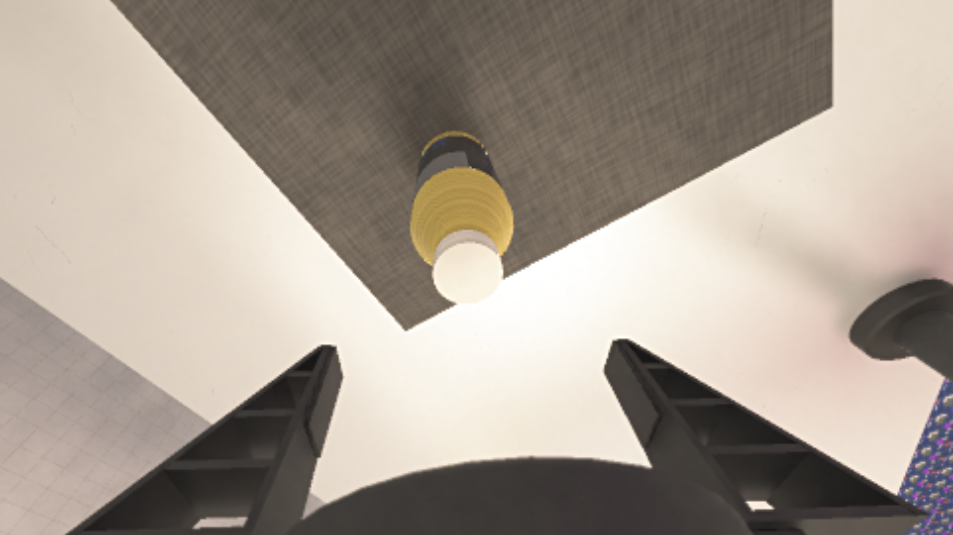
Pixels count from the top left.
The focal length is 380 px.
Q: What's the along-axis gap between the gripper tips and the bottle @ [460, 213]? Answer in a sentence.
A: The fingertips would come level with the bottle @ [460, 213] after a forward move of 3.1 inches.
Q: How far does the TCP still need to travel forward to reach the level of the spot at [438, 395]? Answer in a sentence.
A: Along where the gripper points, the separation between its tips and the spot at [438, 395] is 8.6 inches.
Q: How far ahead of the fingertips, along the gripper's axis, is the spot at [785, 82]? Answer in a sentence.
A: Moving straight along its axis, the tool tip reaches the level of the spot at [785, 82] after 8.3 inches.
